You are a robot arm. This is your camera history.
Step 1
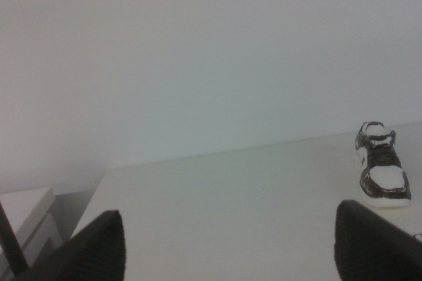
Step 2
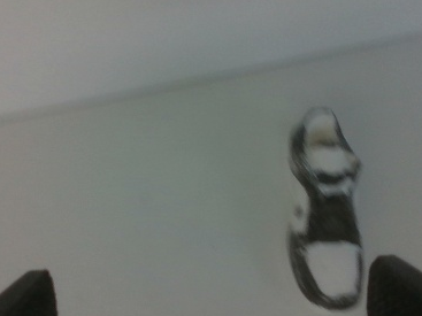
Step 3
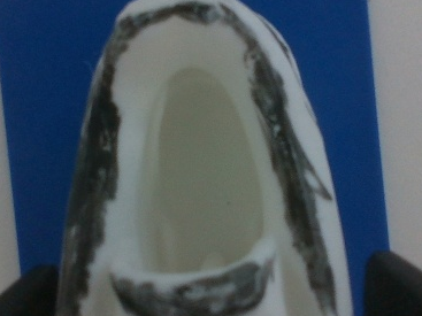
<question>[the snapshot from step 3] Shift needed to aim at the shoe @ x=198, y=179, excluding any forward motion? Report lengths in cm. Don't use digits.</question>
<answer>Zero centimetres left and three centimetres up</answer>
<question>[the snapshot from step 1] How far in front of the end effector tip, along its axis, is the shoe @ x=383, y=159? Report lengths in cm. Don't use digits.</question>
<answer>Thirty-one centimetres</answer>
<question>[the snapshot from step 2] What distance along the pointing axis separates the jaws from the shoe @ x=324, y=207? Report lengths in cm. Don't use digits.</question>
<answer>Twenty-four centimetres</answer>
